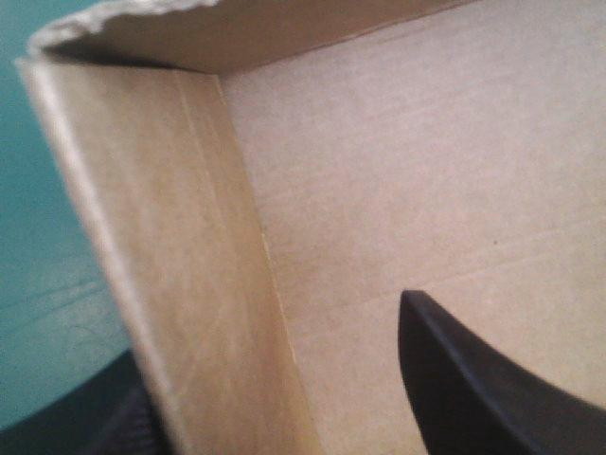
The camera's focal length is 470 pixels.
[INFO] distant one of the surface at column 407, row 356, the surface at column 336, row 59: surface at column 336, row 59
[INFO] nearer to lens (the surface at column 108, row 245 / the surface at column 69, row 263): surface at column 108, row 245
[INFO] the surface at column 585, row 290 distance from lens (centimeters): 20.5
